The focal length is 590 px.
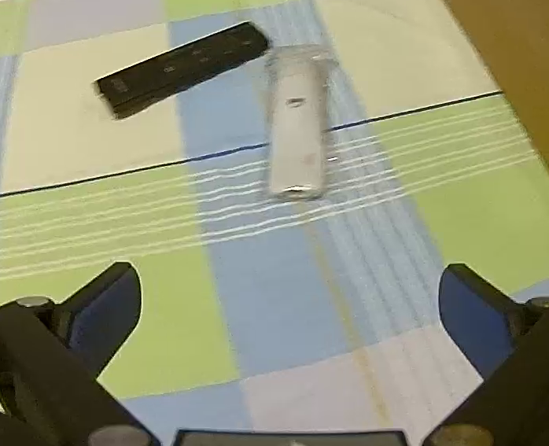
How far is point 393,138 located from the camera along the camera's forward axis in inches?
17.16

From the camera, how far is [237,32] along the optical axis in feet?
1.624

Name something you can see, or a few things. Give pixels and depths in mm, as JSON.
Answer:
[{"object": "open cardboard box", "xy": [528, 38], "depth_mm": 394}, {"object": "black remote", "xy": [181, 69], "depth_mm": 465}]

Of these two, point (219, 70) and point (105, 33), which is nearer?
point (219, 70)

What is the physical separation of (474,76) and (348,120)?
0.424ft

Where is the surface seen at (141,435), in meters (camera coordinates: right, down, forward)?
(-0.016, 0.026, 0.067)

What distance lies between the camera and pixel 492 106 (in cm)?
45.4

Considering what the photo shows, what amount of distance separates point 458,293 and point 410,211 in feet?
0.906

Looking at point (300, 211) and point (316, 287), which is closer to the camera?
point (316, 287)

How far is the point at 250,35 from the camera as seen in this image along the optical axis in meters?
0.493

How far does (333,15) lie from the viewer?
52.8 centimetres

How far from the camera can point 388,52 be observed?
1.627 feet

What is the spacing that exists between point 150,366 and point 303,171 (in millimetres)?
171

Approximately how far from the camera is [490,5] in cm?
44.5

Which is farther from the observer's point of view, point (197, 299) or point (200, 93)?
point (200, 93)

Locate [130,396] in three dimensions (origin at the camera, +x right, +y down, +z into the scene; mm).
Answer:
(-82, 102, 321)

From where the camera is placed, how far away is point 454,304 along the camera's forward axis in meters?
0.130

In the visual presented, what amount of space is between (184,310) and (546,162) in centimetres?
28.5
